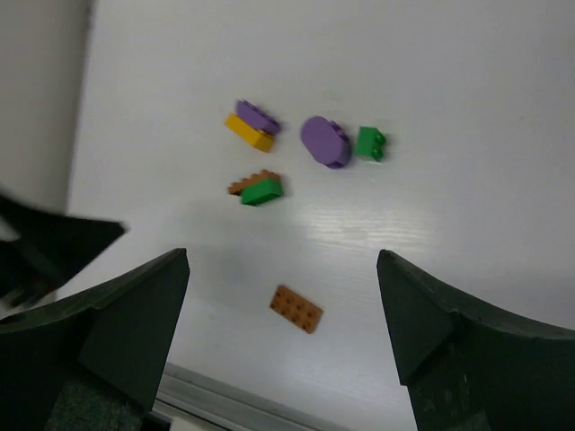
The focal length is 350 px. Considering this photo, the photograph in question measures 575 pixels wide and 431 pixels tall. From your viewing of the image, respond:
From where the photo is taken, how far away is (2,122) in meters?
0.65

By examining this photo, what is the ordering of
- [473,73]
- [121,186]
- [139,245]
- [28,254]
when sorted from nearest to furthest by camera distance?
[28,254], [473,73], [139,245], [121,186]

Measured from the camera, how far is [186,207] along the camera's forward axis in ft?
1.76

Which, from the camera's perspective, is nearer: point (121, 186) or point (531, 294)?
point (531, 294)

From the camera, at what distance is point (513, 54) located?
34.7 centimetres

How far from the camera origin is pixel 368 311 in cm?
39.2

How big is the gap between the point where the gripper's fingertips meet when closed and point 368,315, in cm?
27.4

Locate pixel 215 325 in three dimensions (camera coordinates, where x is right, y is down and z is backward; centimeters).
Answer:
(-11.2, 15.7, -49.0)

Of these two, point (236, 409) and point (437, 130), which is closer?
point (437, 130)

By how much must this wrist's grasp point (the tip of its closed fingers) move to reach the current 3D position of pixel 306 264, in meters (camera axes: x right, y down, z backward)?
(0.020, 0.044, -0.283)

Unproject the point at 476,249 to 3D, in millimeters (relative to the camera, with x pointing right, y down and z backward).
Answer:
(179, 36, -346)

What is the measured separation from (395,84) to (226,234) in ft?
0.95

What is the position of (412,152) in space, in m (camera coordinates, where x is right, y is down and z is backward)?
(0.128, -0.066, -0.385)

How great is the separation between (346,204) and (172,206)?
0.28m

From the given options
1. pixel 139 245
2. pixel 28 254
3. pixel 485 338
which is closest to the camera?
pixel 485 338

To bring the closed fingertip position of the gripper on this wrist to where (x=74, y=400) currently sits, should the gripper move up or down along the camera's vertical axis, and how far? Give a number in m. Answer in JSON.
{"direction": "down", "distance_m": 0.021}

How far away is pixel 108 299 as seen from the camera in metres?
0.09

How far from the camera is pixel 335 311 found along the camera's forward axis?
0.41 m

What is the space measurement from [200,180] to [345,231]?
0.789ft

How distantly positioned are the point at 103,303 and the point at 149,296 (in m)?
0.03

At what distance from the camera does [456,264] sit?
0.35 meters

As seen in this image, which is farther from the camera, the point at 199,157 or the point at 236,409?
the point at 199,157

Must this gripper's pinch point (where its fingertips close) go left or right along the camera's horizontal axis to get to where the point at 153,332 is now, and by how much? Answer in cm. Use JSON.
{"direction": "left", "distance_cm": 4.0}

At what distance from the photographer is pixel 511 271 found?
0.33 m

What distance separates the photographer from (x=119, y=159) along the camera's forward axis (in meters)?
0.63

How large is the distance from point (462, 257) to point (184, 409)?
0.44m

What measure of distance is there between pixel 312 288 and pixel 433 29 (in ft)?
1.07
